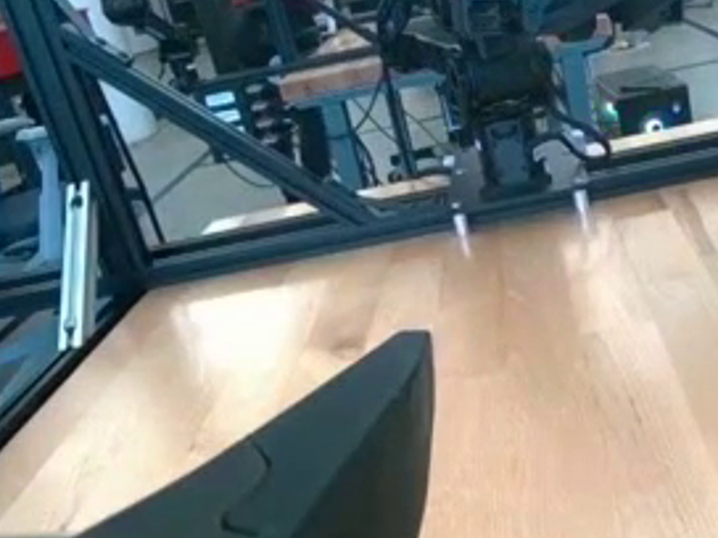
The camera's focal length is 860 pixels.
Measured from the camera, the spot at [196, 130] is thirty inches away.
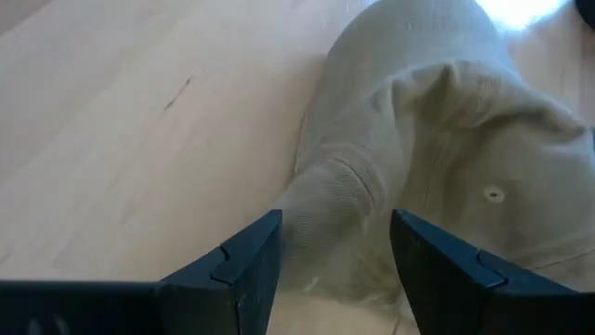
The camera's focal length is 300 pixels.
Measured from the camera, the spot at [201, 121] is six inches away.
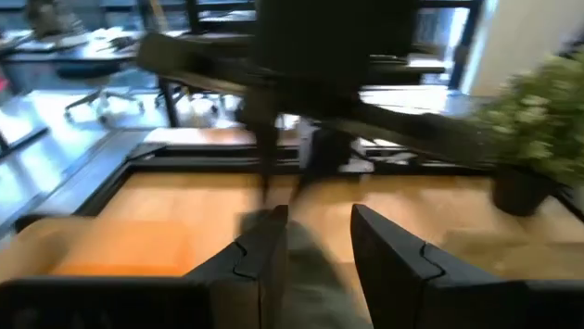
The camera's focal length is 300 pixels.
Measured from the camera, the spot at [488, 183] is nineteen inches away.
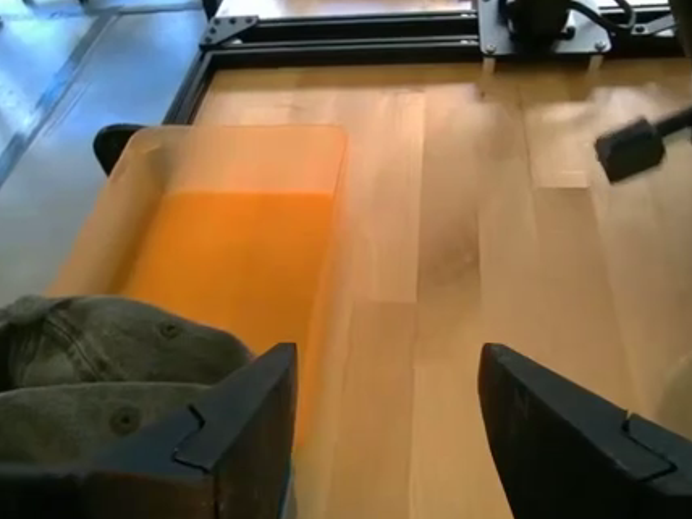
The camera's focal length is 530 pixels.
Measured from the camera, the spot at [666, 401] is twelve inches away.
